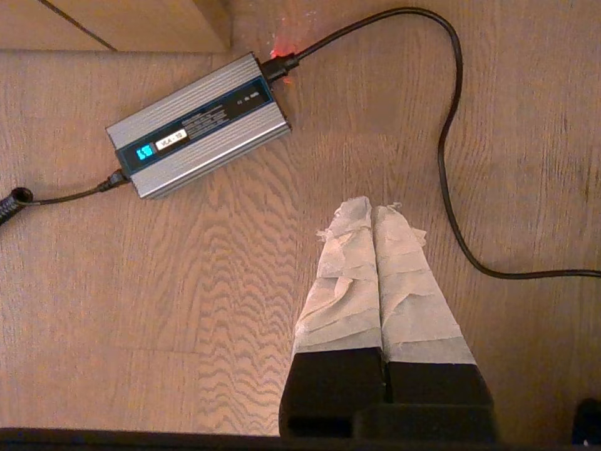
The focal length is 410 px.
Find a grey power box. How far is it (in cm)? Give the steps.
Pixel: (218, 118)
Edge pixels: (122, 166), (270, 92)
Apparent size = √((270 − 122)² + (166 − 92)²) = 165 px
Actual size ≈ 21.8 cm
Distance = focal length × actual size ÷ apparent size = 410 × 21.8 ÷ 165 = 54.2 cm
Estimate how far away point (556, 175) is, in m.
0.571
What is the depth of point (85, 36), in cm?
51.4
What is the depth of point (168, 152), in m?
0.535
